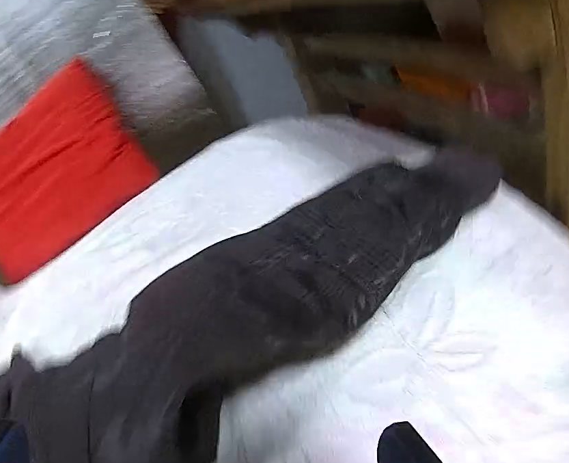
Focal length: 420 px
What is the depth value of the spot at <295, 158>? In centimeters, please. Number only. 57.4
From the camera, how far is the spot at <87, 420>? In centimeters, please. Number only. 30.5
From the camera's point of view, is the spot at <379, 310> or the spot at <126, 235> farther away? spot at <126, 235>
